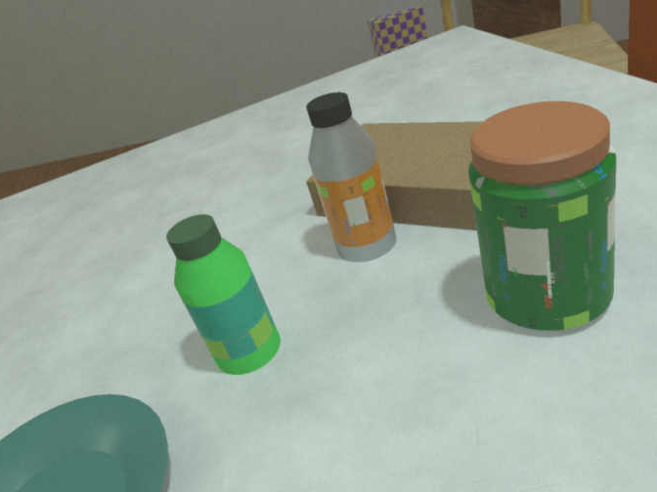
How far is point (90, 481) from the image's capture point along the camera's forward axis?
1.087 feet

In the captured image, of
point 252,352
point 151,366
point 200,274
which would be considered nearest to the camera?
point 200,274

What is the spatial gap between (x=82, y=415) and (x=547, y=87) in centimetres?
53.9

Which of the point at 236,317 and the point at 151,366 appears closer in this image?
the point at 236,317

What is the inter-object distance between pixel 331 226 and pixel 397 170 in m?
0.08

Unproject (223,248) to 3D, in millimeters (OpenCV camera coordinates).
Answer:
(-64, 1, 343)

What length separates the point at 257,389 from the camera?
361 millimetres

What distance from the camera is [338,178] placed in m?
0.40

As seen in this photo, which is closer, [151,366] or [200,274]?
[200,274]

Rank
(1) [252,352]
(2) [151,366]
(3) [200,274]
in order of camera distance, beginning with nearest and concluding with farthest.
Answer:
1. (3) [200,274]
2. (1) [252,352]
3. (2) [151,366]

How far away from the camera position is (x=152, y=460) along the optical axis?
31.8cm

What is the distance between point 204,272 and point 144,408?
0.308 feet

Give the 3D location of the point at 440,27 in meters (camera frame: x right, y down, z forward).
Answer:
(0.532, -1.040, 2.710)

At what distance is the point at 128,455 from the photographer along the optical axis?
1.100 ft

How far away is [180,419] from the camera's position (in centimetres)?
35.8

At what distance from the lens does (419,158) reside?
1.556ft

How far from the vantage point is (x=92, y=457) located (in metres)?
0.35

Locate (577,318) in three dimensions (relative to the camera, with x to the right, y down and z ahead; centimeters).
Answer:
(14.1, 4.1, 32.4)

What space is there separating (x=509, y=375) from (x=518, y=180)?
0.367 ft

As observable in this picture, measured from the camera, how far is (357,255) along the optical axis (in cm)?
44.0

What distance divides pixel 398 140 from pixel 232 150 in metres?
0.26

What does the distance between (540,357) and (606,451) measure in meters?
0.07
